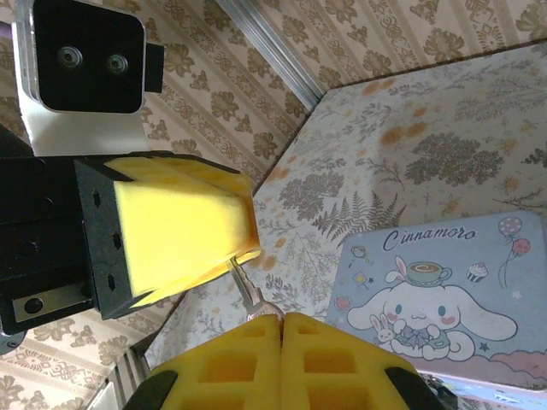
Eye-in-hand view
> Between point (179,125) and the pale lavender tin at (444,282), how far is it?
0.609 metres.
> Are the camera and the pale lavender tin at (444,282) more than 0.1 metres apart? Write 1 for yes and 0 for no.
1
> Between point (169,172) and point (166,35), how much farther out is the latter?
0.560 metres.
